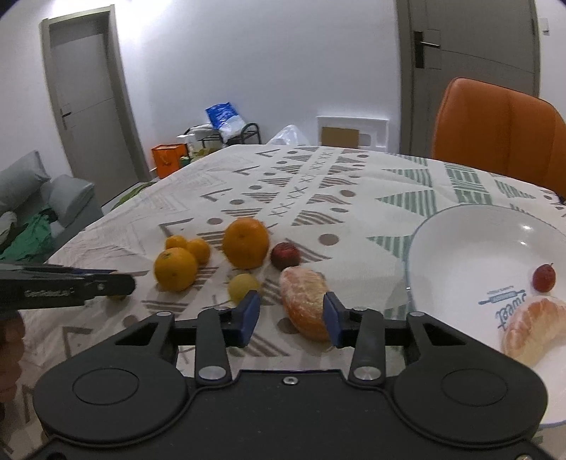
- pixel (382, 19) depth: 1058 millimeters
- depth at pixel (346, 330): 90 millimeters
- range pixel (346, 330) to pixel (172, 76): 2523 millimeters
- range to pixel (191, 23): 1500 millimeters
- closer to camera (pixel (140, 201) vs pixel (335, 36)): Pixel (140, 201)
